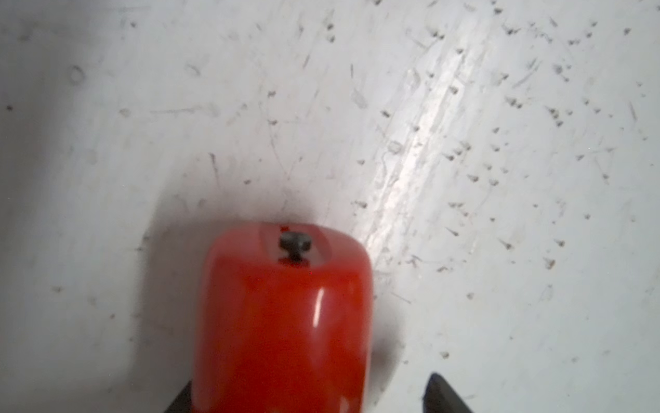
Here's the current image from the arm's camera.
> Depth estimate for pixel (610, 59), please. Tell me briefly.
It's about 0.102 metres away.
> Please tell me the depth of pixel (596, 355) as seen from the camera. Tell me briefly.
It's roughly 0.129 metres from the lens.
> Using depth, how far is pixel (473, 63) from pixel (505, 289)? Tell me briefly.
About 0.065 metres.
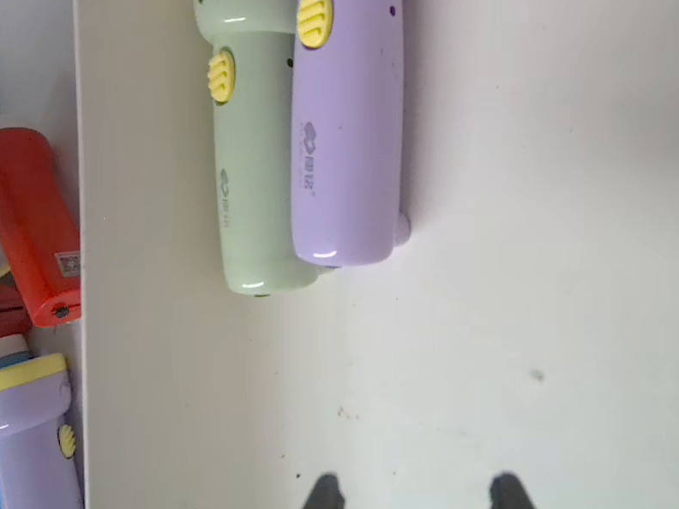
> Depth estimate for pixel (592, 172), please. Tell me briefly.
It's about 0.160 metres away.
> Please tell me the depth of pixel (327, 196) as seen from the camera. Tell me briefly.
It's roughly 0.182 metres from the lens.
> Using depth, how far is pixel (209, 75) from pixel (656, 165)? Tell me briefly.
About 0.152 metres.
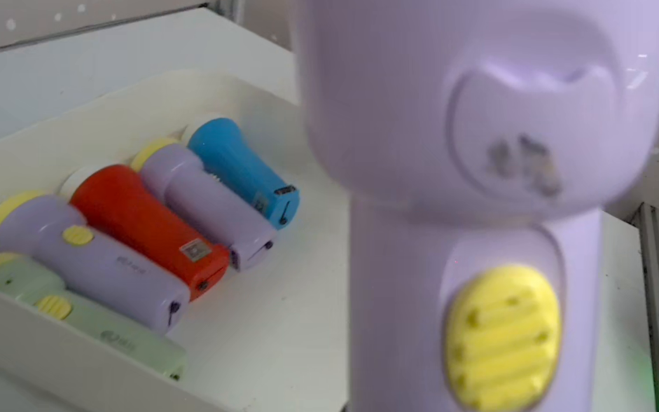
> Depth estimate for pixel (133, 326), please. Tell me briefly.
It's about 0.319 metres away.
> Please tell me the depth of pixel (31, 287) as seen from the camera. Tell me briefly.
It's roughly 0.321 metres from the lens.
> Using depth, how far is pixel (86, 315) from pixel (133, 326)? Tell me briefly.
About 0.024 metres.
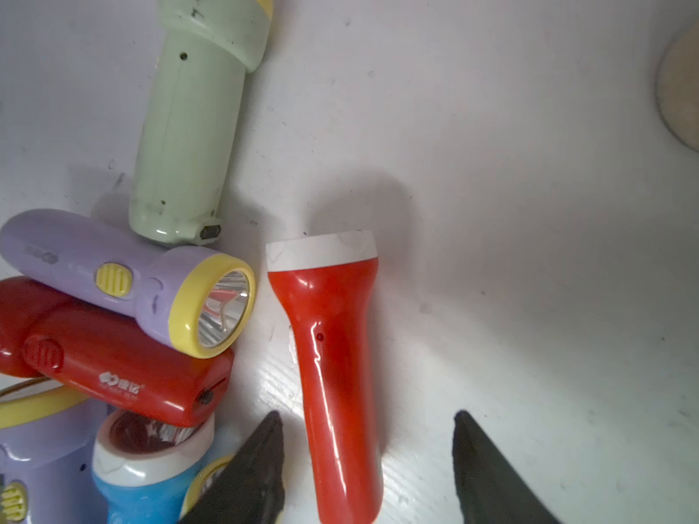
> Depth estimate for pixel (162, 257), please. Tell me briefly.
It's about 0.131 metres away.
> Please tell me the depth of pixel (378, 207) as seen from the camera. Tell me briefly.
It's roughly 0.148 metres from the lens.
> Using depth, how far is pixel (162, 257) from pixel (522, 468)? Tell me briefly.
About 0.188 metres.
